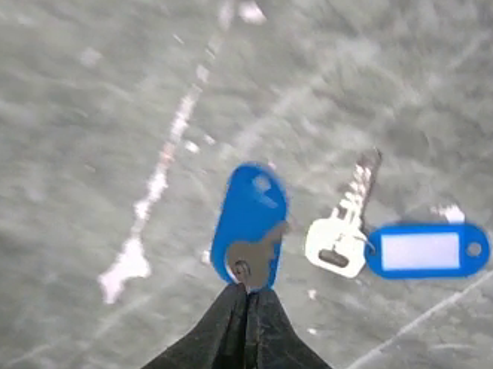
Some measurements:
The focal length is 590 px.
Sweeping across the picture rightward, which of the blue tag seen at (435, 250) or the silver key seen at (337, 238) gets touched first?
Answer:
The silver key.
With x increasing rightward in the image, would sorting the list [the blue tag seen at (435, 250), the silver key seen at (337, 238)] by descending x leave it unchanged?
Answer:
Yes.
